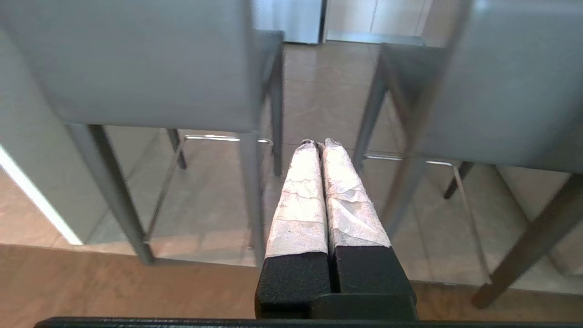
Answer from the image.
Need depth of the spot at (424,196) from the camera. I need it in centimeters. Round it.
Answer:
I'd say 113 cm.
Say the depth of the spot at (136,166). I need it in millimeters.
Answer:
About 1162 mm.
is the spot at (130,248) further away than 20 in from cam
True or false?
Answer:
True.
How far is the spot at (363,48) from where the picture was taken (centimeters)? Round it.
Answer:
About 211 cm.
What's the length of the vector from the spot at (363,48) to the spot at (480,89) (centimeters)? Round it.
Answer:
approx 187 cm
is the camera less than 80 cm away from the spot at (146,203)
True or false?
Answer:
False.
